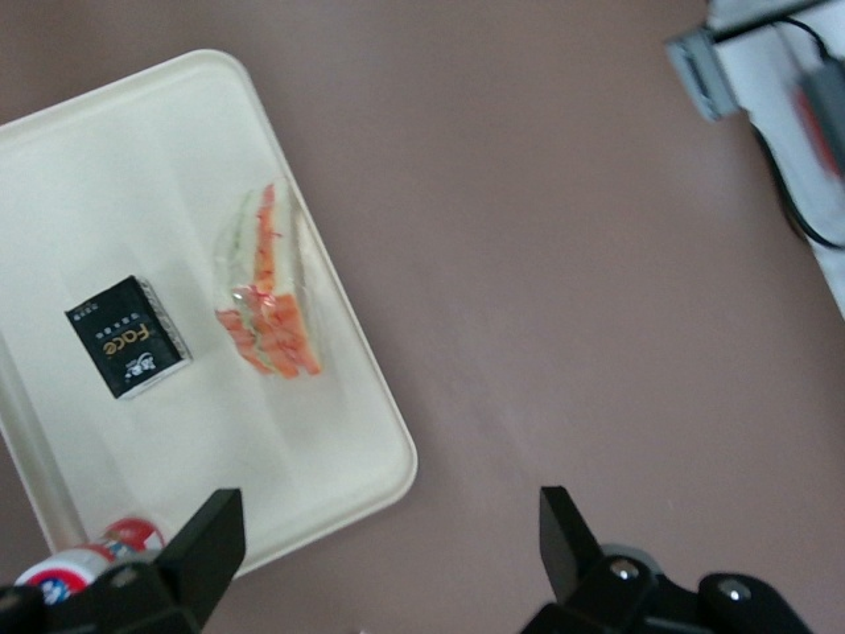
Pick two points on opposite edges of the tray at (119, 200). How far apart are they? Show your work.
Actual size ≈ 38.2 cm
Edges: (56, 106), (263, 564)
Size in the image = √((263 − 56)² + (564 − 106)²) = 503 px
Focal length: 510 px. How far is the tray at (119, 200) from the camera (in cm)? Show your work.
Depth = focal length × actual size / size in the image = 510 × 38.2 / 503 = 38.7 cm
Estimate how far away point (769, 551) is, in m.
0.402
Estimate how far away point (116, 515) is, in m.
0.373
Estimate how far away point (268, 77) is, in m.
0.405
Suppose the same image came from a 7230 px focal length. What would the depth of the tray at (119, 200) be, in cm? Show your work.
Depth = focal length × actual size / size in the image = 7230 × 38.2 / 503 = 549.1 cm
